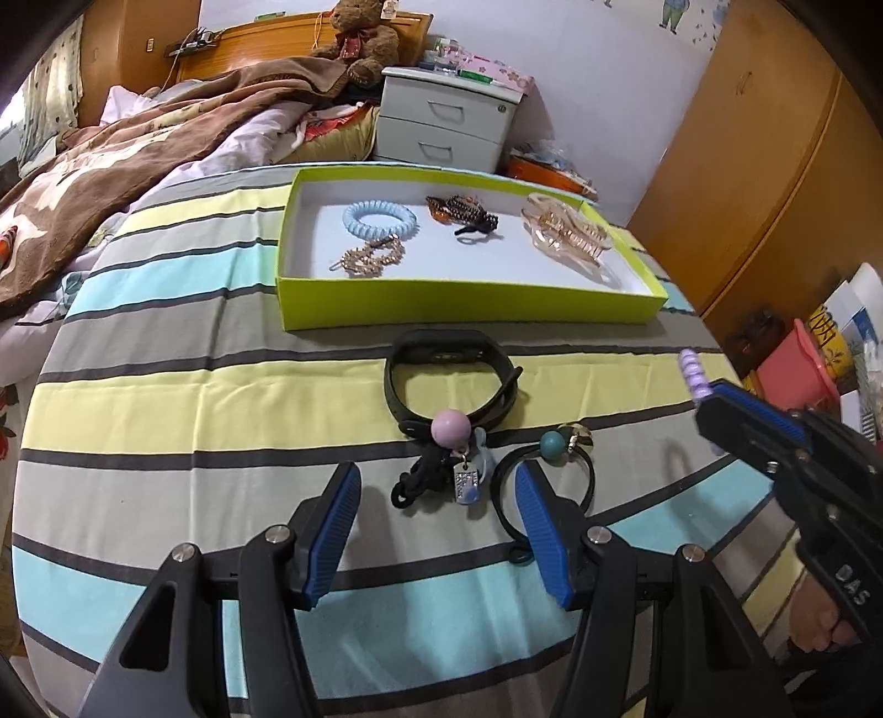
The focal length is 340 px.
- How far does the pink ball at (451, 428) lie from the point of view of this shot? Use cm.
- It's roughly 12.3 centimeters from the lens.
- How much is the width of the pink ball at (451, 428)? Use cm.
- roughly 1.5 centimeters
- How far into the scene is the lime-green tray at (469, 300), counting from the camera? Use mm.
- Roughly 175 millimeters.
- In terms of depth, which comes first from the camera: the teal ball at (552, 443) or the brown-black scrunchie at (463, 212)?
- Should be the teal ball.
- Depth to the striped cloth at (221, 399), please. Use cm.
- Looks like 13.2 centimeters.
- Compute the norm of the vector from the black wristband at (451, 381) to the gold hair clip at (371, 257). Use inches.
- My estimate is 3.9 inches.
